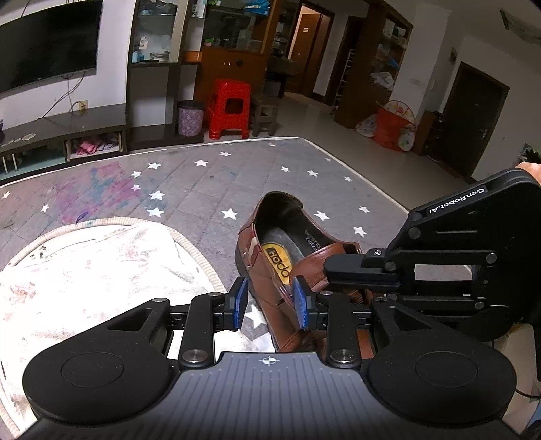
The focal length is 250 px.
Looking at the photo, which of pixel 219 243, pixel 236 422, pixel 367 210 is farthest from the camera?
pixel 367 210

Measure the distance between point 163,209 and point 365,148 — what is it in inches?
115.63

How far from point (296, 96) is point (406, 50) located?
2.26m

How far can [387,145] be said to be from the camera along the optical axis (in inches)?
122.82

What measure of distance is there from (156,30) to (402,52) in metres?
3.49

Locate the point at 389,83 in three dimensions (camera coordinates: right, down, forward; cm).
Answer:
(183.3, -212.9, 311.0)

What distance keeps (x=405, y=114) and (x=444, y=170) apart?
110.4 centimetres

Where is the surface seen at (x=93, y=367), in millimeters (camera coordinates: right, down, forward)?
(-48, 40, 48)

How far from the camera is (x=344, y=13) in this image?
335.5 cm

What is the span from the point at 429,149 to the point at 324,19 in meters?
3.16

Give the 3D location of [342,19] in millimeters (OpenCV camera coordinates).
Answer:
(1370, -3825, 3443)

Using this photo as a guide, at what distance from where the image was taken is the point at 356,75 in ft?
9.73

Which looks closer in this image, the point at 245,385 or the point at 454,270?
the point at 245,385

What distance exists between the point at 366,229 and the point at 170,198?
31.6 cm

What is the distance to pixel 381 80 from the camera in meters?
3.10

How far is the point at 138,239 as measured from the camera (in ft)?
0.92

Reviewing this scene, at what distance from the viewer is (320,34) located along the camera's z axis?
150.99 inches

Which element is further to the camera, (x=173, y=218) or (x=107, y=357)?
(x=173, y=218)

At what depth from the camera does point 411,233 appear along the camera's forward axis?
120mm

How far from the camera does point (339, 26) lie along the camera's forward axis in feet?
11.62

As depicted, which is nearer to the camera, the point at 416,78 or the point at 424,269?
the point at 424,269

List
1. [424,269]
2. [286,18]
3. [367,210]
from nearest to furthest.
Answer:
[424,269] < [367,210] < [286,18]

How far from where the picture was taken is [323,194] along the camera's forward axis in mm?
457
